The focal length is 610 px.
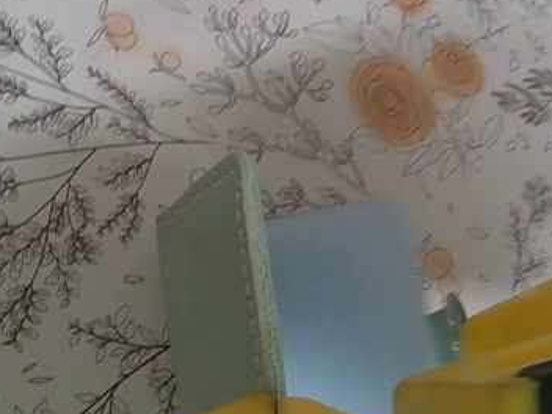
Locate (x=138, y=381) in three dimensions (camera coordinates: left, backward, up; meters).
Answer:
(0.039, -0.174, -0.050)

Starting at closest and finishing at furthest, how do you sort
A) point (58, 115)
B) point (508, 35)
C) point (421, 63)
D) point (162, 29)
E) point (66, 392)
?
point (66, 392)
point (58, 115)
point (162, 29)
point (421, 63)
point (508, 35)

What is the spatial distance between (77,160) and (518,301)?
130mm

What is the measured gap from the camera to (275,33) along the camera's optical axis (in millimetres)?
228

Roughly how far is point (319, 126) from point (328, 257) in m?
0.054

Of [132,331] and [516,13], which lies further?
[516,13]

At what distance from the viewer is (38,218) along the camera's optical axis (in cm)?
17.5

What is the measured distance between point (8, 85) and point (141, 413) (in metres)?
0.105

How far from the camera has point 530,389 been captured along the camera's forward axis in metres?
0.077

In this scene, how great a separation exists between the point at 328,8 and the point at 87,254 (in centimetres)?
13.6

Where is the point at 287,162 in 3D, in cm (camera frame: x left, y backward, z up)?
(-0.4, -21.4, 1.6)

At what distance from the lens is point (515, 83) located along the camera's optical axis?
27.3cm

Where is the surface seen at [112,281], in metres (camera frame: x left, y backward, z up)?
(0.048, -0.179, -0.022)

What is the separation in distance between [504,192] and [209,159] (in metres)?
0.126

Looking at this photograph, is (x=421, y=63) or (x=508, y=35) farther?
(x=508, y=35)

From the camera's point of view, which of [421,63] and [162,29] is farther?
[421,63]

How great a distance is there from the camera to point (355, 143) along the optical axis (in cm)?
22.8

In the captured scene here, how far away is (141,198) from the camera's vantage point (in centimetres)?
18.9

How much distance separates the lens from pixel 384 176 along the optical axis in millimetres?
229

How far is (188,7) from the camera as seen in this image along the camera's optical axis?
0.216m

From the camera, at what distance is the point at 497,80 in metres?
0.270

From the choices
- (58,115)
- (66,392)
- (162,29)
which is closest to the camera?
(66,392)
